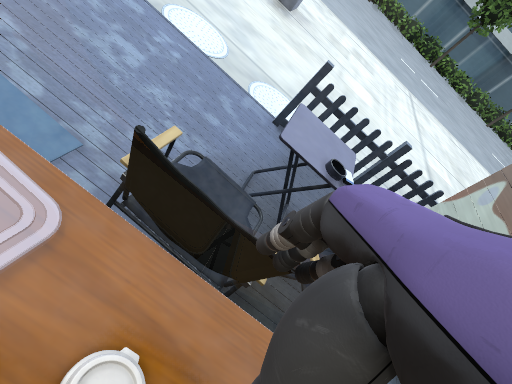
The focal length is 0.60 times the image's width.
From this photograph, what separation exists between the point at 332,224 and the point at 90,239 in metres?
0.394

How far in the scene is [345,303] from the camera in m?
0.076

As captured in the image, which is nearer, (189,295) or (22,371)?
(22,371)

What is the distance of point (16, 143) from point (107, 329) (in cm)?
27.9

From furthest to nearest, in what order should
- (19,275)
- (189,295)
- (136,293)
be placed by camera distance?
1. (189,295)
2. (136,293)
3. (19,275)

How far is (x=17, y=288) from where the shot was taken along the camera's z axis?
34.0 cm

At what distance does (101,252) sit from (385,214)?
41.0 centimetres

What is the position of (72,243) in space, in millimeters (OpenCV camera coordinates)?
(-234, 66, 398)

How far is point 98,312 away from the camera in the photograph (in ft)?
1.226

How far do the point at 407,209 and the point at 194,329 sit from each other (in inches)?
16.09

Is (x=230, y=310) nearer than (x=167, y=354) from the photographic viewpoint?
No

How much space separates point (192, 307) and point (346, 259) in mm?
391

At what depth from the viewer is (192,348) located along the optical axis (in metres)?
0.416

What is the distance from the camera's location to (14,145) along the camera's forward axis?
1.386 ft

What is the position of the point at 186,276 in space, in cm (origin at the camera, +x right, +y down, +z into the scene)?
(-10.4, 12.7, 46.9)

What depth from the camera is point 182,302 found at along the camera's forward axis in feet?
1.453

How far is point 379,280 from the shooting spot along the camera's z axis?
0.251 ft

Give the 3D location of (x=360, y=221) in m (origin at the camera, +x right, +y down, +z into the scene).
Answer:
(0.032, 0.009, 0.097)

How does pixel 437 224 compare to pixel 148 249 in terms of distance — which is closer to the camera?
pixel 437 224

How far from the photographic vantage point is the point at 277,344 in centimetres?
8.6

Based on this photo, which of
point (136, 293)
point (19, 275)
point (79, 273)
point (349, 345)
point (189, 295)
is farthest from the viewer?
point (189, 295)

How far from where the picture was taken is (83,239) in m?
0.409

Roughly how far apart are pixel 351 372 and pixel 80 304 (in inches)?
15.06
